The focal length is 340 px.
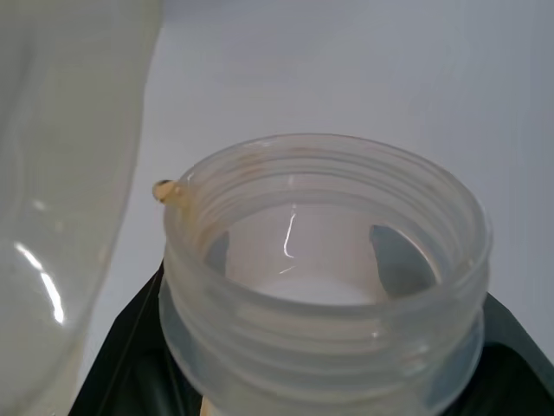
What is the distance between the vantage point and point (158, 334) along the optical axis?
2.49 inches

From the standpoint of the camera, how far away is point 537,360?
6.2 centimetres

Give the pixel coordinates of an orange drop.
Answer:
[165,191]
